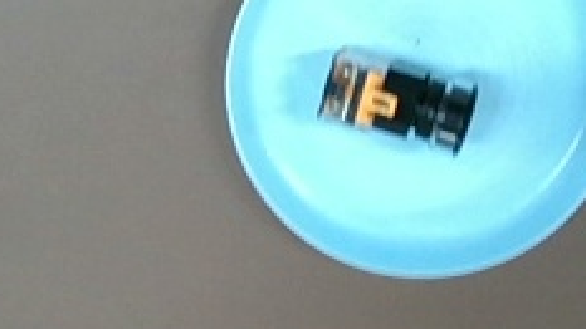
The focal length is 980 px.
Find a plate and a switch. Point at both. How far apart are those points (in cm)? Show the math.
Plate: pixel (526, 3), depth ≈ 45.0 cm
Switch: pixel (396, 96), depth ≈ 42.8 cm
Difference across the image ≈ 7.6 cm
Depth difference = 45.0 - 42.8 = 2.2 cm
Distance = √(difference across the image² + depth difference²) = √(7.6² + 2.2²) = 7.9 cm
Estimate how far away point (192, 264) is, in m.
0.493
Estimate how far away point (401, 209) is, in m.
0.480
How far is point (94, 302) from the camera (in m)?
0.499
